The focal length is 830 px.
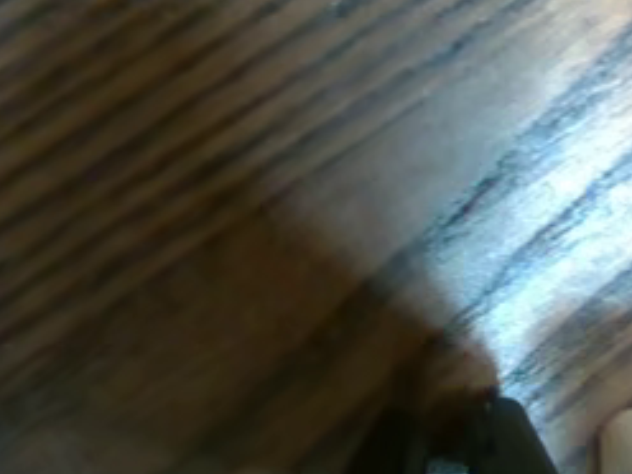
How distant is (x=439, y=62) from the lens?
0.082 m

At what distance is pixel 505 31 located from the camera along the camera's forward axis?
0.268ft

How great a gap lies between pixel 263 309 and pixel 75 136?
0.026m

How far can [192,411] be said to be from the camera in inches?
3.72

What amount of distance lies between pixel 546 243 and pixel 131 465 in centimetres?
5.2

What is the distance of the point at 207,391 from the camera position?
94mm

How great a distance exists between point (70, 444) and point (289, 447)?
23mm

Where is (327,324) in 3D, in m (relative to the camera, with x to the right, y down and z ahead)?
(0.002, 0.009, 0.092)

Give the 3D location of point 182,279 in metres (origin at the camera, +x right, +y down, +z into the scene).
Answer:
(-0.013, 0.004, 0.089)

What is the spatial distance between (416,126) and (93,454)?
5.0 centimetres

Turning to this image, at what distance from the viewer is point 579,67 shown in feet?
0.275

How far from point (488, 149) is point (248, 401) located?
0.125 ft

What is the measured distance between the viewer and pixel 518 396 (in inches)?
3.87

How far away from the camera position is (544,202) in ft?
0.293

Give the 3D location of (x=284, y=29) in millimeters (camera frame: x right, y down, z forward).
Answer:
(-3, -20, 80)

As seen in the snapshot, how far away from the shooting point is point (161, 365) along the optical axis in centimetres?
9.2

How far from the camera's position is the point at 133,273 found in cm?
8.8

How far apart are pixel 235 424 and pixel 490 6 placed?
0.053 m

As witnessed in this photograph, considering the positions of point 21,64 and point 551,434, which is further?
point 551,434
